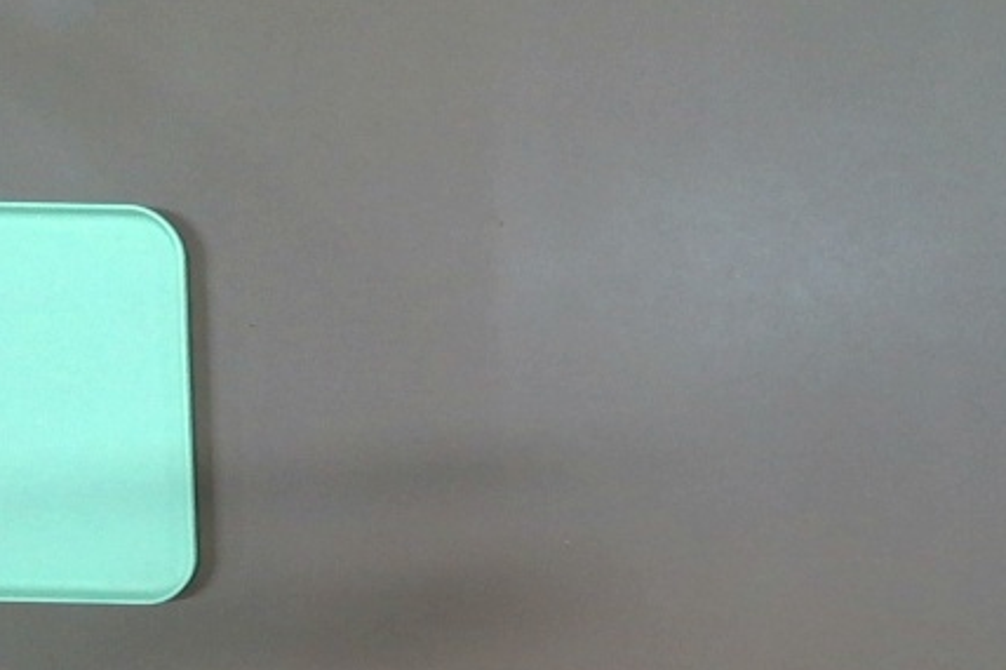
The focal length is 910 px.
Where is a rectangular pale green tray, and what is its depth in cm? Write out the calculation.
Pixel: (19, 452)
Opposite edges: (19, 205), (19, 598)
Size in pixels = 598 - 205 = 393 px
Real size ~ 26.6 cm
Depth = focal length * real size / size in pixels = 910 * 26.6 / 393 = 61.6 cm
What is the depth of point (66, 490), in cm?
61.5
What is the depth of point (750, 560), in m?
0.623
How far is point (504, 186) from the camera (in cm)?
59.0
